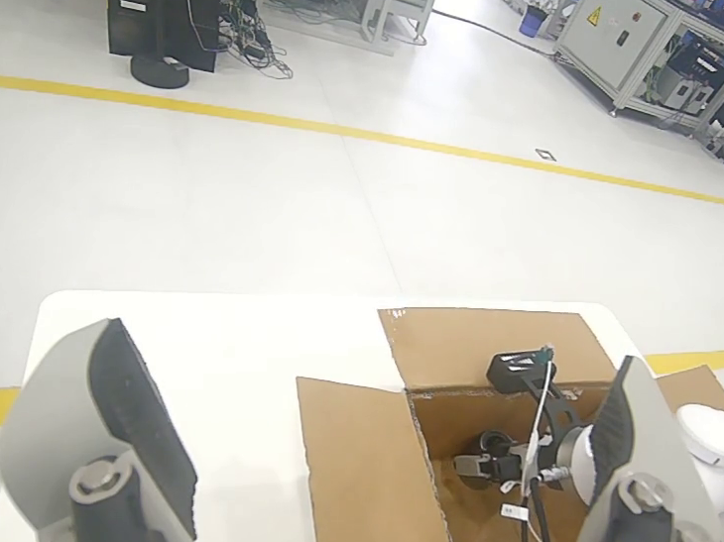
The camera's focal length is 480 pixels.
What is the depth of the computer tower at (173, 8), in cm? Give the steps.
Real span ≈ 47.3 cm
Edges: (108, 1), (220, 13)
Span in the image = sqrt((220 - 108)^2 + (13 - 1)^2) = 113 px
Distance from the camera = focal length * real span / span in the image = 480 * 47.3 / 113 = 200.9 cm
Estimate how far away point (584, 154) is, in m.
3.297
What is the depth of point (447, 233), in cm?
211.0
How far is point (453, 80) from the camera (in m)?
3.329
